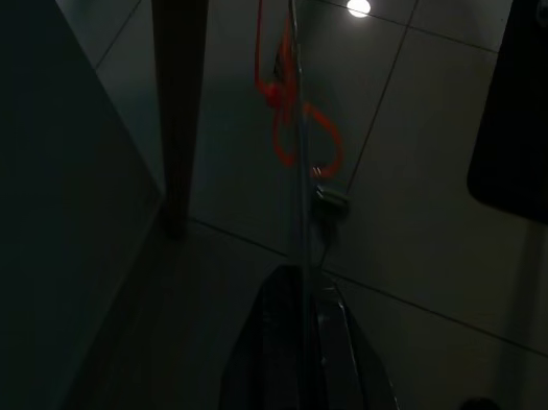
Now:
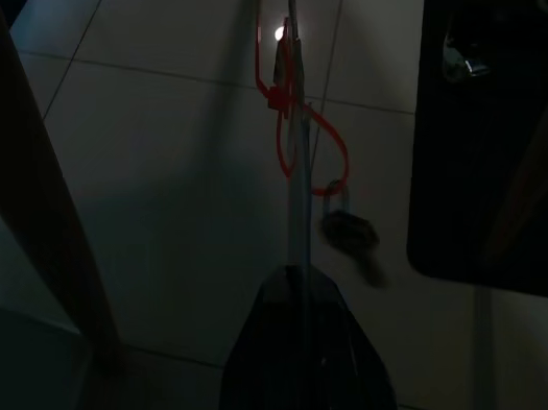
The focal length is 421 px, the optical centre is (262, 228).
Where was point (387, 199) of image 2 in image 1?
[456, 127]
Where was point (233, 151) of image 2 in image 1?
[312, 61]
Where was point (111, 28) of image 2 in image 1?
out of view
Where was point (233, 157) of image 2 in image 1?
[311, 66]
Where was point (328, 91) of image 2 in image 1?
[414, 18]
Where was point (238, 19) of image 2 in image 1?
out of view
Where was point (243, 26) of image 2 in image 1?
out of view
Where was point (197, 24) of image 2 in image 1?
out of view
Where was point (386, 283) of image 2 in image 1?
[442, 203]
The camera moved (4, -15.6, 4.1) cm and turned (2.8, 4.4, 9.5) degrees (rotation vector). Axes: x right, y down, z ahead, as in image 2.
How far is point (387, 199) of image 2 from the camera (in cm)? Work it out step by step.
Match in image 1: (456, 127)
Lens distortion: small
Without the rotation = (456, 127) rotated by (-2.8, -4.4, -9.5) degrees = (400, 124)
Shift in y = 124 - 199 = -75 px
Pixels from centre = 124 - 228 = -104 px
Depth = (focal length * move down - pixels from centre * move ahead) / shift = (421 * (-15.6) - (-104) * 4.1) / (-75) = (-6567.6 - (-426.4)) / (-75) = -6141.2 / (-75) = 81.9 cm
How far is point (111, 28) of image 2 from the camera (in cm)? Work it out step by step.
Match in image 1: out of view, so can't triangulate
Depth: about 95.1 cm
